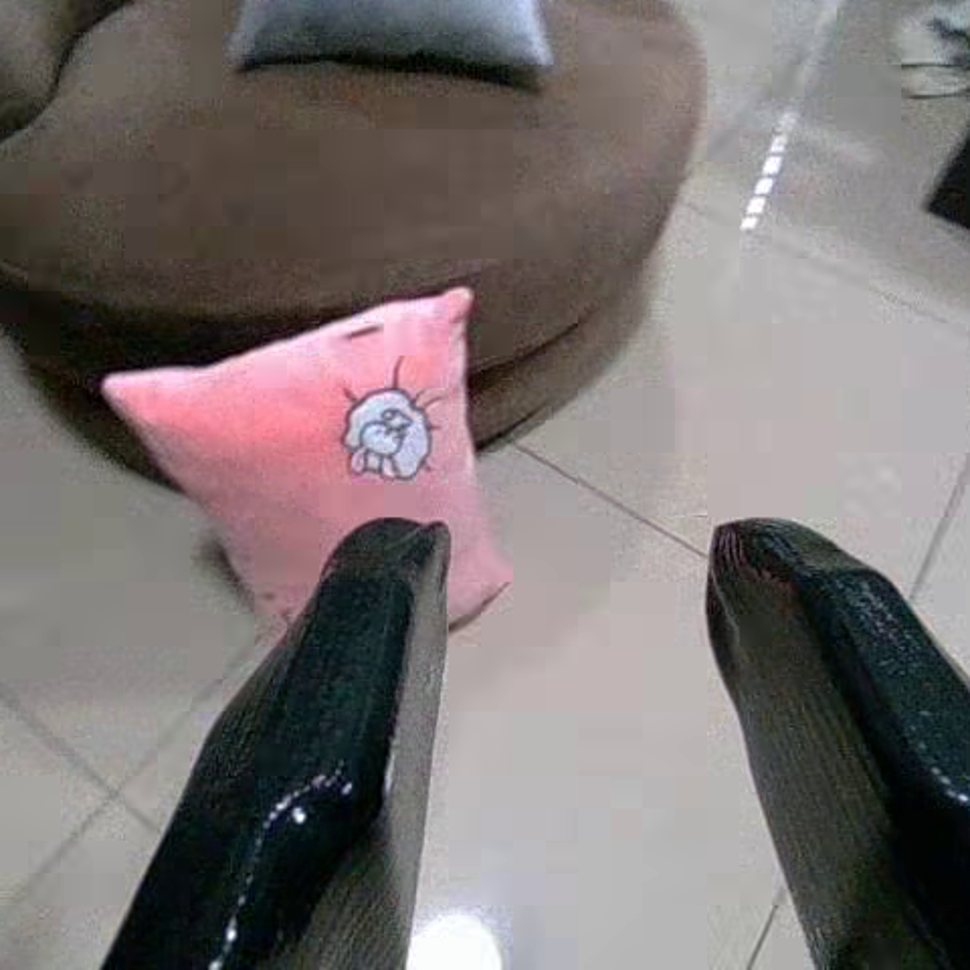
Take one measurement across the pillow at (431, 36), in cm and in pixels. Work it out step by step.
Real span ≈ 27.8 cm
Opposite edges: (233, 36), (546, 36)
Apparent span = 546 − 233 = 313 px
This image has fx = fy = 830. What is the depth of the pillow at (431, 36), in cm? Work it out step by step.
Depth = focal length × real span / apparent span = 830 × 27.8 / 313 = 73.7 cm
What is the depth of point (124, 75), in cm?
76.7
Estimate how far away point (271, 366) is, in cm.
61.1
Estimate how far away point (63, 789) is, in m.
0.77
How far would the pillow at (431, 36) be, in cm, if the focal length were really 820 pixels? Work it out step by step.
Depth = focal length × real span / apparent span = 820 × 27.8 / 313 = 72.8 cm
